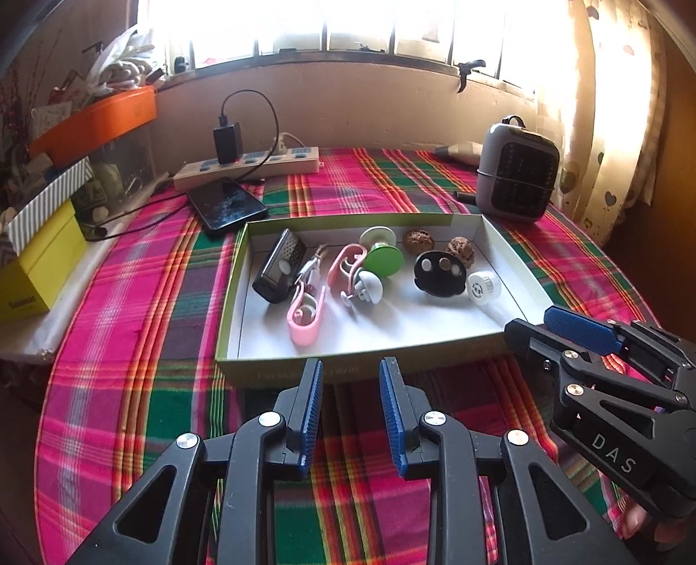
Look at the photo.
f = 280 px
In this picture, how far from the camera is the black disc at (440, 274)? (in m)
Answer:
0.221
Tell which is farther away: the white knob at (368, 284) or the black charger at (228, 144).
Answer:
black charger
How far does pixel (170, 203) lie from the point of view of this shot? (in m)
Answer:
0.362
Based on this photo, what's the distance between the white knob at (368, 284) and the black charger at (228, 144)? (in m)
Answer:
0.360
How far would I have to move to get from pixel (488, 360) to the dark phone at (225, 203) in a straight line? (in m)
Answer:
0.338
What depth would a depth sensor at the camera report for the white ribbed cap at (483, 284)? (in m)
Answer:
0.205
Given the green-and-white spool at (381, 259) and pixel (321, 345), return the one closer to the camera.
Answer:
pixel (321, 345)
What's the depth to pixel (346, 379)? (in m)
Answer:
0.161
